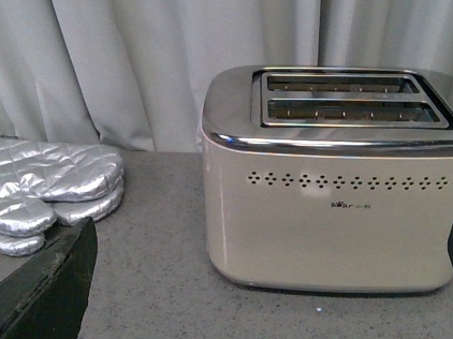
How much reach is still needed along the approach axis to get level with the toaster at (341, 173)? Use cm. 19.5 cm
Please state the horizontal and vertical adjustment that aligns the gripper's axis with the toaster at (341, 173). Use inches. 3.1 in right, 4.8 in down
